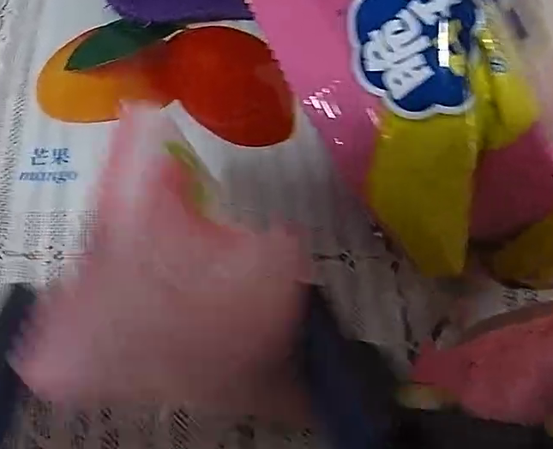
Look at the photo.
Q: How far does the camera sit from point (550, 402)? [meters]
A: 0.089 meters.
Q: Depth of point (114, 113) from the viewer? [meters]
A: Somewhere near 0.149 meters.
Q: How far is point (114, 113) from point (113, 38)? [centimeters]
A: I'd say 3.3 centimeters.
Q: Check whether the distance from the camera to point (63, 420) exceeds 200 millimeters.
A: no
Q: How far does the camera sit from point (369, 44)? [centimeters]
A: Point (369, 44) sits about 12.0 centimeters away.
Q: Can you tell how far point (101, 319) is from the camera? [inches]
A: It's about 3.8 inches away.
